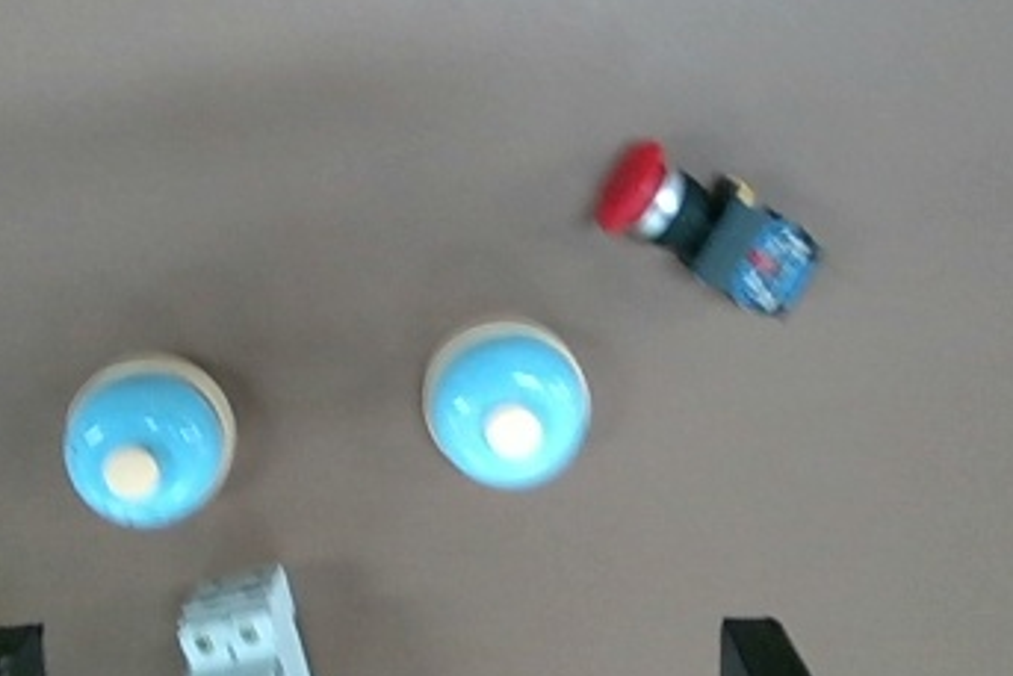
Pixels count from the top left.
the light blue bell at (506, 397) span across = 61 mm
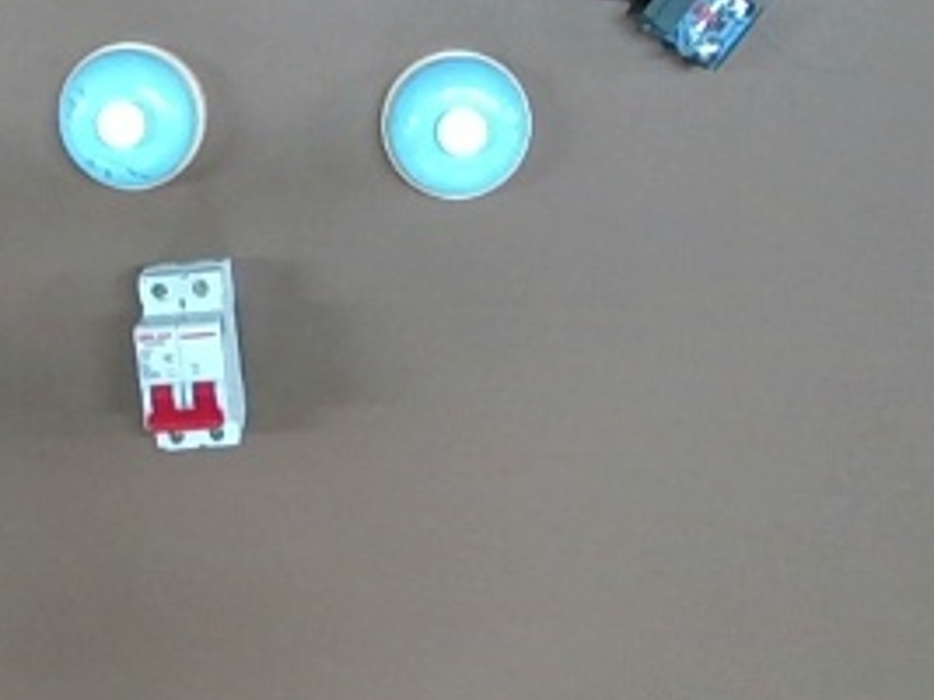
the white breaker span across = 42 mm
